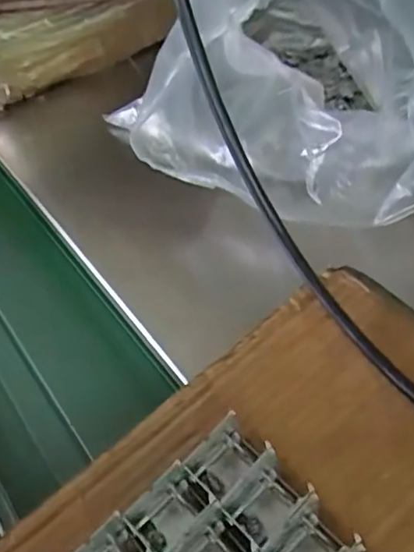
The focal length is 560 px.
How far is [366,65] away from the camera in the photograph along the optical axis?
0.40 meters

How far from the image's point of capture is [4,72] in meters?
0.46

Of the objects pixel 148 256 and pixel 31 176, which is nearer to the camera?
pixel 31 176

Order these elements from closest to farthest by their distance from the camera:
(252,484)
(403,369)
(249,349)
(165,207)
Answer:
(252,484) < (403,369) < (249,349) < (165,207)

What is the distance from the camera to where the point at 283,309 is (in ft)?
0.96

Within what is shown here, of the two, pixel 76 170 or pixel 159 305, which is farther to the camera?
pixel 159 305

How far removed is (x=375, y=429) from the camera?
248mm

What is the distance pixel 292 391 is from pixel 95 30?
1.166 feet

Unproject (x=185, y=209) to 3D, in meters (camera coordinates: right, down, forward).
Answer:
(-0.023, -0.075, 0.633)

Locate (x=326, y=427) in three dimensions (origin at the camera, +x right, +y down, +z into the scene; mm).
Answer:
(54, 69, 255)

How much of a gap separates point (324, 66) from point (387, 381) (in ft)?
0.94

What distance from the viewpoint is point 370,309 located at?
283mm

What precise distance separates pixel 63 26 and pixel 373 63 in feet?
0.81

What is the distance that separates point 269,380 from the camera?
0.27 m

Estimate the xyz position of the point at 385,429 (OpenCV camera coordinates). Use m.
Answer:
(0.079, 0.068, 0.247)

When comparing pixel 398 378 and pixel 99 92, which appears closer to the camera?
pixel 398 378

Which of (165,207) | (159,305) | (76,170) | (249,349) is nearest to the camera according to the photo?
(249,349)

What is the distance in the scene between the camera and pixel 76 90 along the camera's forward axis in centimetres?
50.0

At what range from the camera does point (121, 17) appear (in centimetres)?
46.7

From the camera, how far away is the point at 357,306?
28.5 cm

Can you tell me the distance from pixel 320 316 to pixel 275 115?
0.469ft

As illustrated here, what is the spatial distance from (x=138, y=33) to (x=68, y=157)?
13.2 cm

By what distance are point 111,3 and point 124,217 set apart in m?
0.23
